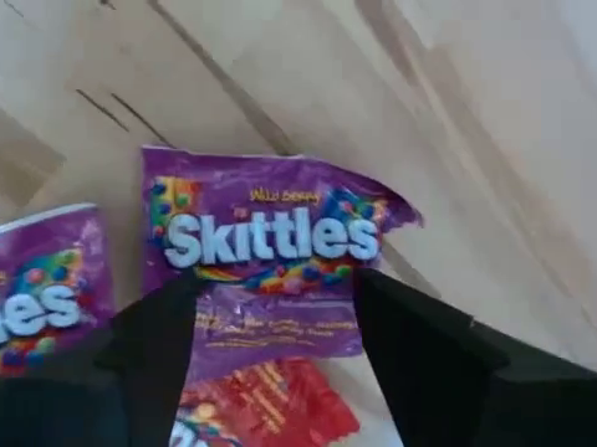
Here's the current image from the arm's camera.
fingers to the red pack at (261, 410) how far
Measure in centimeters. 4.9
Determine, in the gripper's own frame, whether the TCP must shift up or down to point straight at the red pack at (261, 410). down
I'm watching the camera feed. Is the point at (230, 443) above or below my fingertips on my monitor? below
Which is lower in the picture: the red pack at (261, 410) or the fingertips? the red pack at (261, 410)
